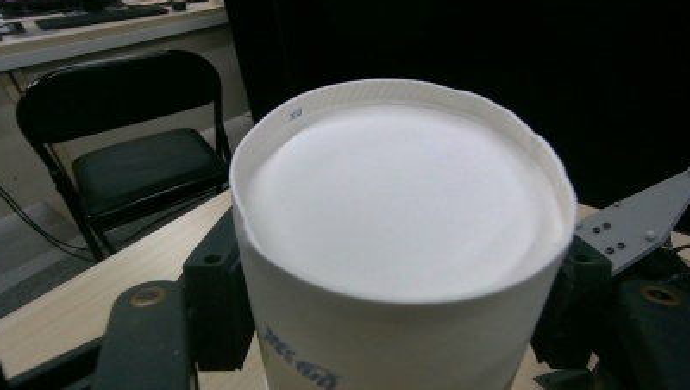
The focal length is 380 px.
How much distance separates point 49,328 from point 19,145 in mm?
1166

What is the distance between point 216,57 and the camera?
66.49 inches

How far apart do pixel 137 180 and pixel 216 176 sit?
8.22 inches

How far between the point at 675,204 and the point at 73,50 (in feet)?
5.338

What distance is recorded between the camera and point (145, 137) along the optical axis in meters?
1.228

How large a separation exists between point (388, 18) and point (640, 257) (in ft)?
2.524

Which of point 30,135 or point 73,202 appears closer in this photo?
point 30,135

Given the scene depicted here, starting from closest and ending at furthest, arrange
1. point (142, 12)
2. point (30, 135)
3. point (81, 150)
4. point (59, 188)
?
point (30, 135) < point (59, 188) < point (81, 150) < point (142, 12)

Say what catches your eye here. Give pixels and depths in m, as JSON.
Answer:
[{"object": "cup", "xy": [392, 204], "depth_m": 0.070}]

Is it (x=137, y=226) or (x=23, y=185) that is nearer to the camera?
(x=23, y=185)

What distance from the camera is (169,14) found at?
152.8cm

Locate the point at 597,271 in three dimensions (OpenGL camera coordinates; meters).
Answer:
(0.047, -0.014, -0.069)

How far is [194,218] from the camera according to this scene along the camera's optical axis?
50.2 cm

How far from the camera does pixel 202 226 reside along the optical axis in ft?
1.598

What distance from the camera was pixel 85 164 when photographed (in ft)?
3.599

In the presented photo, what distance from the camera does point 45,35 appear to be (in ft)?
4.202

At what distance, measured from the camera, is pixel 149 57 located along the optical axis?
867mm

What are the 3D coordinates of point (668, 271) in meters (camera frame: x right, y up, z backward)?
(0.207, -0.049, -0.238)
